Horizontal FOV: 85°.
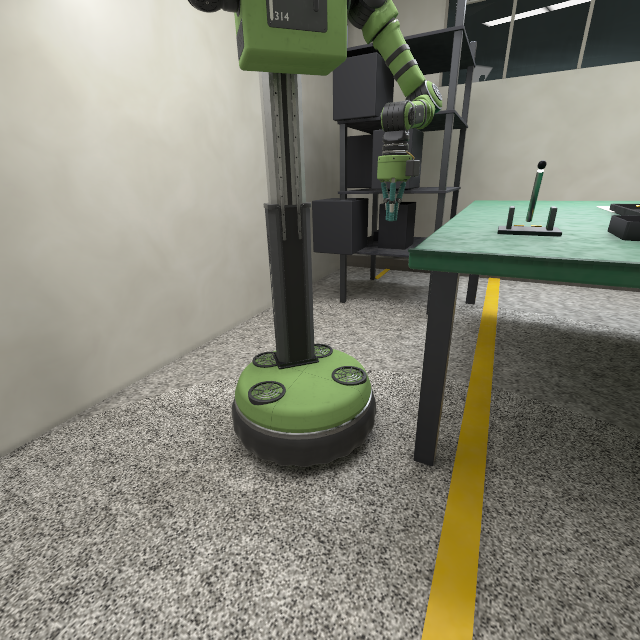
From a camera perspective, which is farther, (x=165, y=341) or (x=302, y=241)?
(x=165, y=341)

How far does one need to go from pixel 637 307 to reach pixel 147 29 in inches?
140.41

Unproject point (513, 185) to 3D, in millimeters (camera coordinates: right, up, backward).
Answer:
(1754, 1219, -3132)

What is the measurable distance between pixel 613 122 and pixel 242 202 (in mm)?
2939

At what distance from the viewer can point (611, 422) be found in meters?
1.419

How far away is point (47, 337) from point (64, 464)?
1.656 ft

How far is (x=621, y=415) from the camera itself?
1.458m

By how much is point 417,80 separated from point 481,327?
1718 mm

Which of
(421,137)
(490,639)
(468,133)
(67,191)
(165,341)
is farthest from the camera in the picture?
(468,133)

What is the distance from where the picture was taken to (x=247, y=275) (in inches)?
97.96

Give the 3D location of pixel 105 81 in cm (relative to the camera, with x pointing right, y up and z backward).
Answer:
(-90.0, 100.1, -145.0)

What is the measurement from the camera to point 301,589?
2.849 ft

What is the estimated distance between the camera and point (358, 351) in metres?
2.055

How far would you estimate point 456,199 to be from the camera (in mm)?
2895

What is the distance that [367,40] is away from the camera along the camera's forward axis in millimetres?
976

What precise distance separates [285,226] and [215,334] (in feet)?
4.187

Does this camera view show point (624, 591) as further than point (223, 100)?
No

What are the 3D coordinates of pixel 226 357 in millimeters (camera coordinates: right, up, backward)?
(-548, -220, -2024)

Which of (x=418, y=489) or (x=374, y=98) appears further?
(x=374, y=98)

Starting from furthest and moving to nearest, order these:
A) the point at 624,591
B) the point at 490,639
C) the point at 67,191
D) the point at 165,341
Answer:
1. the point at 165,341
2. the point at 67,191
3. the point at 624,591
4. the point at 490,639

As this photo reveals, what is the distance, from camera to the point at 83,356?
5.047 ft

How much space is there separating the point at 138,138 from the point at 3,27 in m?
0.524

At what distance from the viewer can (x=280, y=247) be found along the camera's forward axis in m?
1.241
